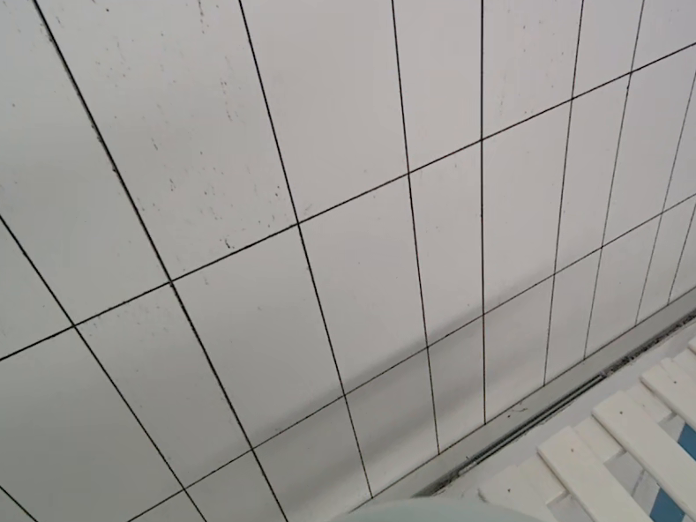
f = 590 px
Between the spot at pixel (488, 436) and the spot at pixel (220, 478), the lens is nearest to the spot at pixel (220, 478).
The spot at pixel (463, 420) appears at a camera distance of 55cm.
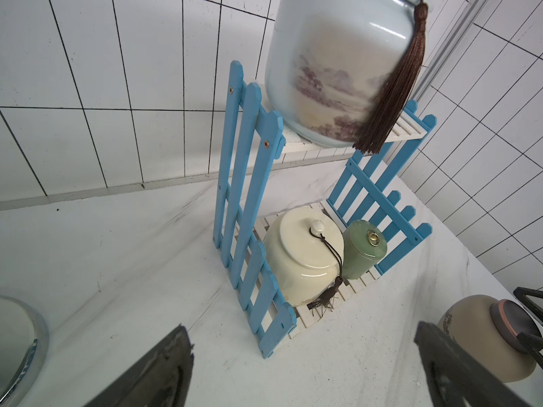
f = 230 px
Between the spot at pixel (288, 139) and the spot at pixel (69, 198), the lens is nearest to the spot at pixel (288, 139).
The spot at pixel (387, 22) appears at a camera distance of 14cm.
